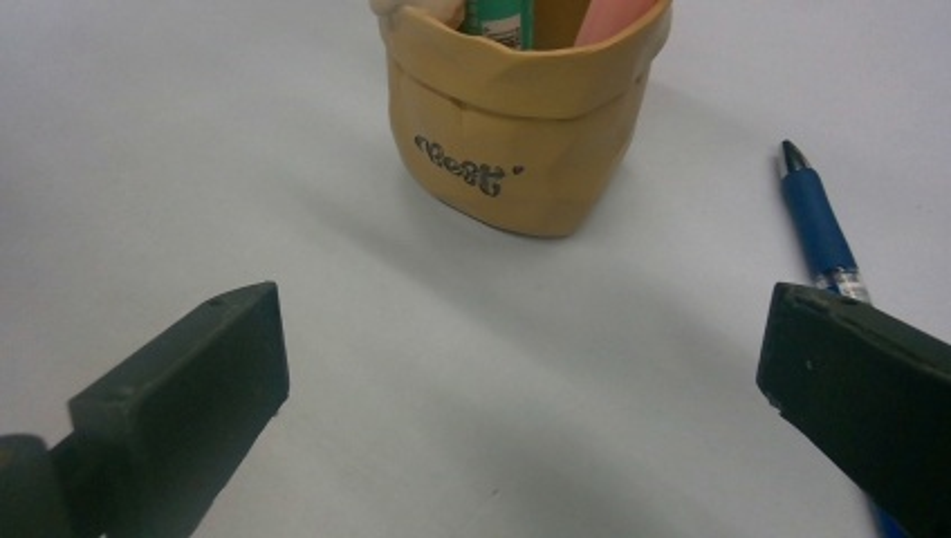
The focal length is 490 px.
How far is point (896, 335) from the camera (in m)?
0.068
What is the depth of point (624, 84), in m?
0.118
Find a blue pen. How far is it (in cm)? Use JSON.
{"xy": [833, 267], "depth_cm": 14.7}
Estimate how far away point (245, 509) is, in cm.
13.7
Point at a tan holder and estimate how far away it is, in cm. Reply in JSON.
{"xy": [512, 119], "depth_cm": 12.2}
